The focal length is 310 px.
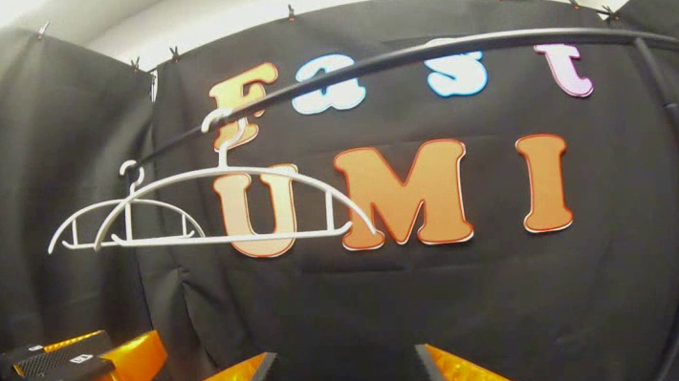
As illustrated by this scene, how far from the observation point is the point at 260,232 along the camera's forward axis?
1.026 metres

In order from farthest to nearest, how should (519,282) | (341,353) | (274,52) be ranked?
(274,52) → (341,353) → (519,282)

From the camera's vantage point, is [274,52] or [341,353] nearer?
[341,353]

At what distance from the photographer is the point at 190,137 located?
44.8 cm

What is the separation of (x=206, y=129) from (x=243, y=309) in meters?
0.885

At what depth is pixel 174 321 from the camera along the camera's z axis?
1019mm

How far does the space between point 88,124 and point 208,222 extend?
0.668 metres

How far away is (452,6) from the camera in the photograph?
0.878 metres

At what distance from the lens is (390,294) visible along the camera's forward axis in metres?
0.876

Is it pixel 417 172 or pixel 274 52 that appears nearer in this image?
pixel 417 172

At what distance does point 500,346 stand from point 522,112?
32.56 inches

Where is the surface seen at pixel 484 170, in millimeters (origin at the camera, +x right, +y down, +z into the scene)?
(415, -74, 815)

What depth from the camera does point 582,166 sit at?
0.723 m

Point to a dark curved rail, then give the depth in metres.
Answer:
(449,50), 0.244 metres

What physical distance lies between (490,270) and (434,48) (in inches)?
30.18

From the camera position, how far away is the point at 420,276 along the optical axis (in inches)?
33.61

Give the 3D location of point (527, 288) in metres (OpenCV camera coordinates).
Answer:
(0.566, 0.317, 0.750)

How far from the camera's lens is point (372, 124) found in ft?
3.007
